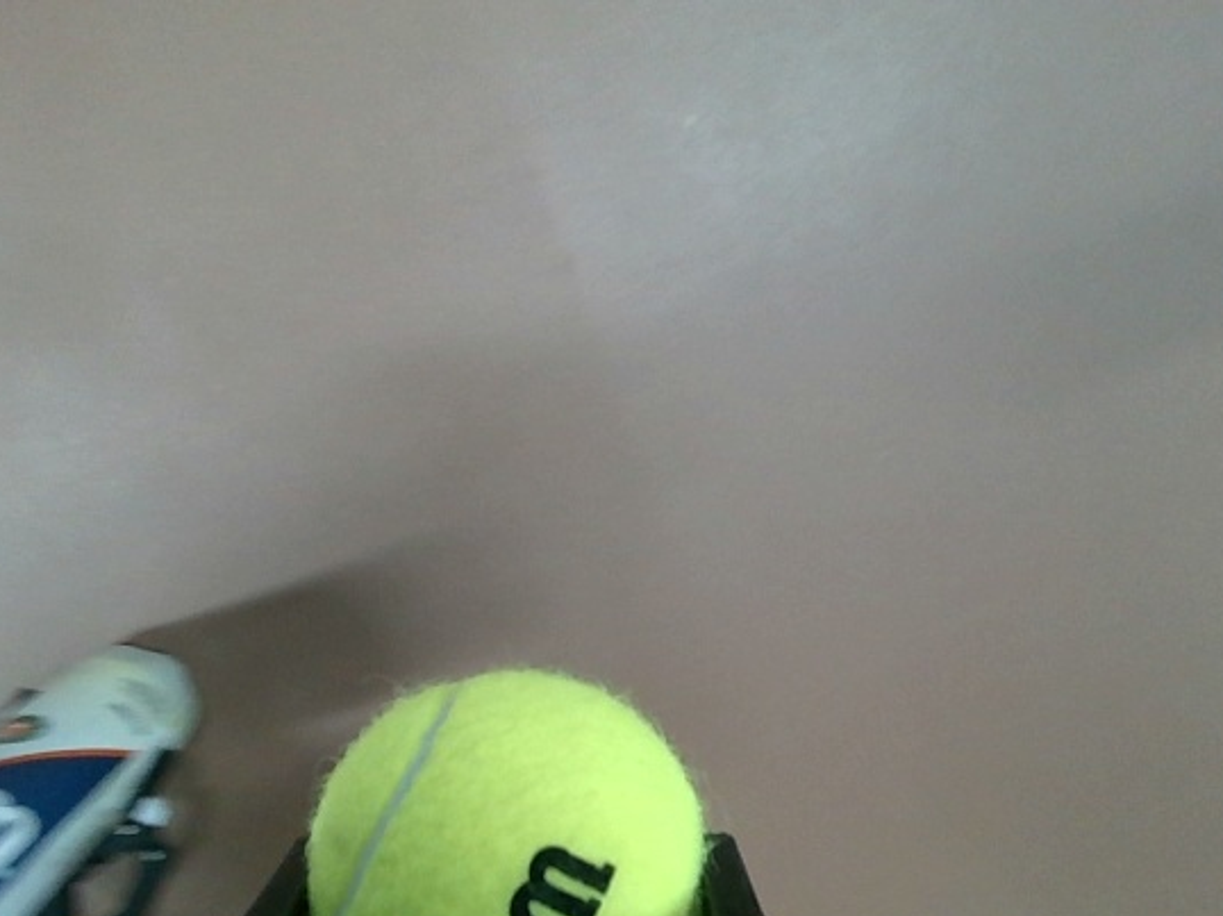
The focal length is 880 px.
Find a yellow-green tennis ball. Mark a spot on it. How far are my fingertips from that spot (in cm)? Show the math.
Where the fingertips would meet: pixel (513, 869), depth ≈ 16.4 cm
Yellow-green tennis ball: pixel (508, 839), depth ≈ 11.4 cm
Ahead = object depth - fingertip depth = 11.4 - 16.4 = -5.0 cm
Right of the fingertips ≈ 0.3 cm
Down from the fingertips ≈ -2.2 cm
Total distance = √(ahead² + right² + down²) = √((-5.0)² + 0.3² + (-2.2)²) = 5.5 cm
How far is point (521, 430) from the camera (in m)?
0.476
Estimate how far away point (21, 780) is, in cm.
37.6
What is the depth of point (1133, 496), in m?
0.486
